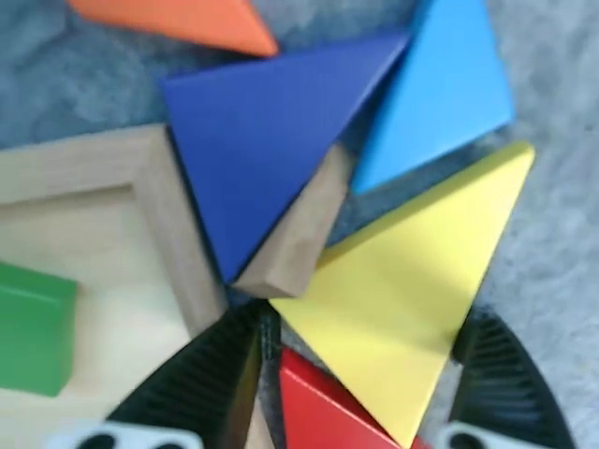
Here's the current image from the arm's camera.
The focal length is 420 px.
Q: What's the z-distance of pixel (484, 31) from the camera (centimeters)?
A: The camera sees pixel (484, 31) at a depth of 7.4 cm.
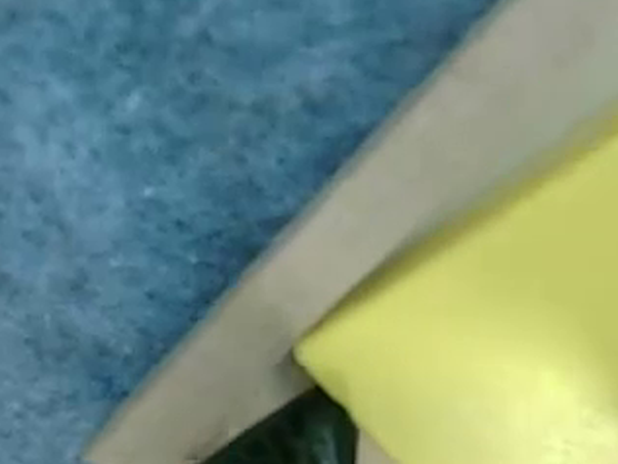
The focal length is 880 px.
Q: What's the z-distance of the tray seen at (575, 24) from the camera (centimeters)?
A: The camera sees the tray seen at (575, 24) at a depth of 9.3 cm.
